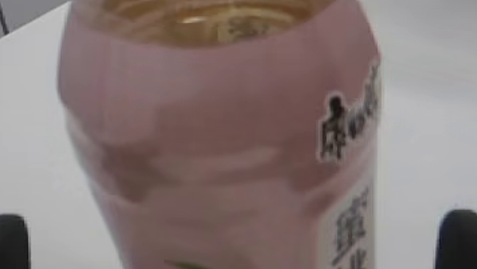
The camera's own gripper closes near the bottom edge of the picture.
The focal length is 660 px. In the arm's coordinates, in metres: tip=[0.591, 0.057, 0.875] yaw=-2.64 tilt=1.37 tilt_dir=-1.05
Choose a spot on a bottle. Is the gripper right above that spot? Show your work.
Bottle: pixel (218, 168)
Going straight down, the gripper lands at: (232, 259)
Error right in the image ≈ -0.002 m
Error up in the image ≈ -0.001 m
Image right, in the arm's axes = (cos(yaw), sin(yaw)) = (cos(-2.64), sin(-2.64)) = (-0.877, -0.481)
Image up, in the arm's axes = (-sin(yaw), cos(yaw)) = (0.481, -0.877)
Move = error right × image right + error up × image up = -0.002 × (-0.877, -0.481) + (-0.001) × (0.481, -0.877) = (0.001, 0.002) m
Goal = tip + move = (0.591, 0.057) + (0.001, 0.002) = (0.592, 0.059) m
Distance to move = √(0.001² + 0.002²) = 0.002 m
Lined up (within 0.02 m)? 0.002 < 0.02, so yes
